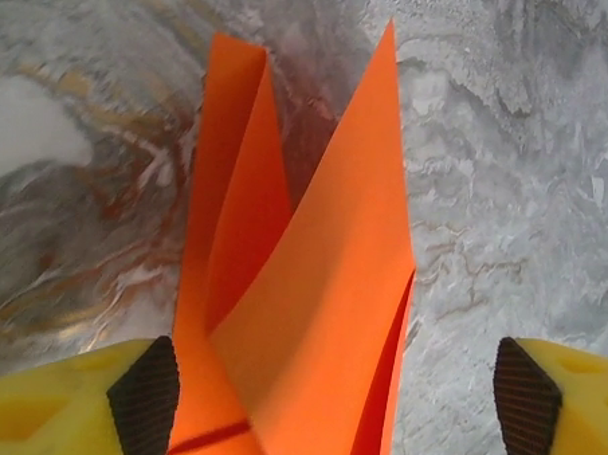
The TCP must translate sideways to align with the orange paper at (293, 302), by 1.1 centimeters left.
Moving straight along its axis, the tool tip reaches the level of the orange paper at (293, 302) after 3.8 centimeters.
